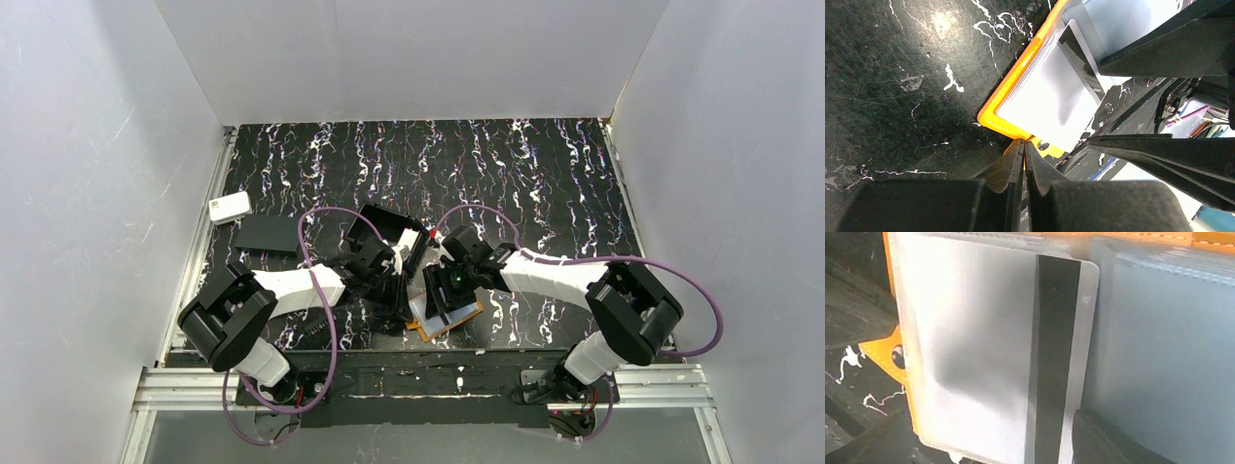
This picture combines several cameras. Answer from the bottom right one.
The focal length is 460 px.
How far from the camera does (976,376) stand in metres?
0.16

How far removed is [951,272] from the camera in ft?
0.47

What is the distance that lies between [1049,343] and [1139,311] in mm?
29

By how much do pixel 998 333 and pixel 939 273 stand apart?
2.7 centimetres

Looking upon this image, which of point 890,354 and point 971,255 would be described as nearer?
point 971,255

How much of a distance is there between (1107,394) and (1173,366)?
23mm

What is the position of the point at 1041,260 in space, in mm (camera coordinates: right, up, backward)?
(3, 25, -130)

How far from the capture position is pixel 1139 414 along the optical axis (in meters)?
0.14

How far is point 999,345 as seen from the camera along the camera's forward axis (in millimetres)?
149

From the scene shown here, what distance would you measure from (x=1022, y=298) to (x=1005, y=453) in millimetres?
65

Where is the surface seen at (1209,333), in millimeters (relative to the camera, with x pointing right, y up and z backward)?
(46, 4, -121)

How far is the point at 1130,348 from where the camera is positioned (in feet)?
0.43

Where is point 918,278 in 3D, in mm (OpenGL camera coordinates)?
(-38, 23, -150)

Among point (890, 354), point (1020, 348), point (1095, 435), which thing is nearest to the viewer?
point (1095, 435)

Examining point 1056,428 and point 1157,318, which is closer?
point 1157,318

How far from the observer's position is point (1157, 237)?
0.400 ft

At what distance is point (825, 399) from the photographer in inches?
9.31

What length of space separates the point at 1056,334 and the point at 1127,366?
23 mm

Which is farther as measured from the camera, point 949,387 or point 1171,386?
point 949,387

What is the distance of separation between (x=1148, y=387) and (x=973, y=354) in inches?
2.29

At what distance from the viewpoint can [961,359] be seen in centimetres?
15.8

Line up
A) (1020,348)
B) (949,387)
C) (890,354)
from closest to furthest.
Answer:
(1020,348)
(949,387)
(890,354)

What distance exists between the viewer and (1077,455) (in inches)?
5.57
